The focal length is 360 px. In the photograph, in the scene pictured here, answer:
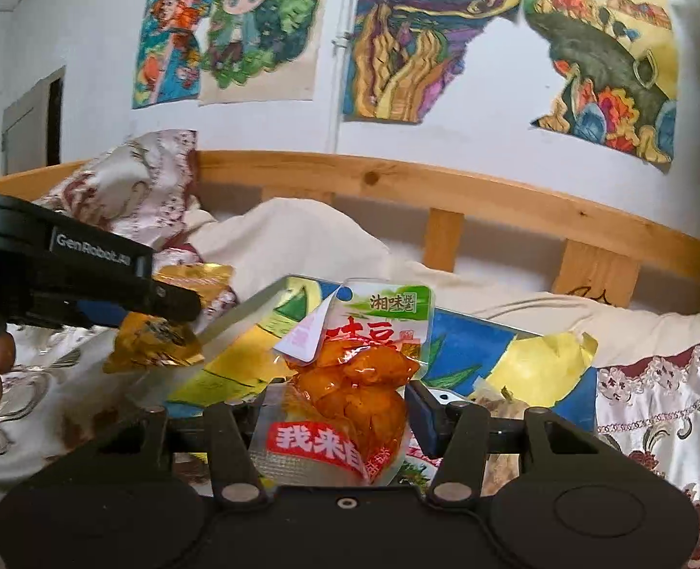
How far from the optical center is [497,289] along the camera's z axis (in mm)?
425

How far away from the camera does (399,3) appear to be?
434 mm

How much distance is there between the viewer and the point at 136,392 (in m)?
0.26

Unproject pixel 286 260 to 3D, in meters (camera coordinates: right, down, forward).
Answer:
(-0.079, -0.030, 0.447)

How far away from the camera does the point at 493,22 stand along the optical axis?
1.303 feet

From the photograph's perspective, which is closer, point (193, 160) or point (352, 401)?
point (352, 401)

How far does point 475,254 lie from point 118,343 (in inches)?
17.13

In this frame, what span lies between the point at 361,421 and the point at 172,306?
0.11 meters

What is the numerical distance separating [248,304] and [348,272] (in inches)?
4.94

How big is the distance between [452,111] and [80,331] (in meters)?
0.55

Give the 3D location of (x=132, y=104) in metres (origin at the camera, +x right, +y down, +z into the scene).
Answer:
(-0.522, -0.444, 0.683)

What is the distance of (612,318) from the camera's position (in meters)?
0.34

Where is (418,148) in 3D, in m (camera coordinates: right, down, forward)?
(0.102, -0.201, 0.504)

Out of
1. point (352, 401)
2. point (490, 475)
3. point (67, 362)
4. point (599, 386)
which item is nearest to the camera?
point (352, 401)

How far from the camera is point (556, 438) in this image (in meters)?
0.07

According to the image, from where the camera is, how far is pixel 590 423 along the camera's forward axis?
0.720ft

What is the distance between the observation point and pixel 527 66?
1.325ft

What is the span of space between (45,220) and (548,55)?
577 mm

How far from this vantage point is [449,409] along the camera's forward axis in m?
0.10

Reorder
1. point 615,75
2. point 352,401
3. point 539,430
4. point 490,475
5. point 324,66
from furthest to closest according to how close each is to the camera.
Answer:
point 324,66
point 615,75
point 490,475
point 352,401
point 539,430

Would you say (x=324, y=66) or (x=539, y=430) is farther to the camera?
(x=324, y=66)

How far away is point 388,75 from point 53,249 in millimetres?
521

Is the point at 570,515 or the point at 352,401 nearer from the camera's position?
the point at 570,515
